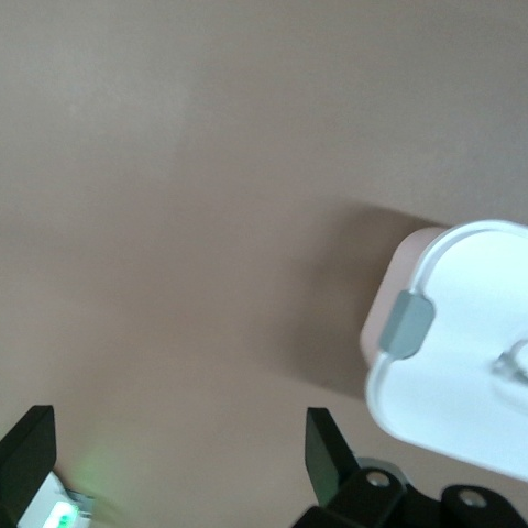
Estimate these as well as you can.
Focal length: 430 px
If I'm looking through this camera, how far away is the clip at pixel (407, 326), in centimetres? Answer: 40.4 centimetres
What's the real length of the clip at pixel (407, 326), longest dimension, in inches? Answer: 2.6 inches
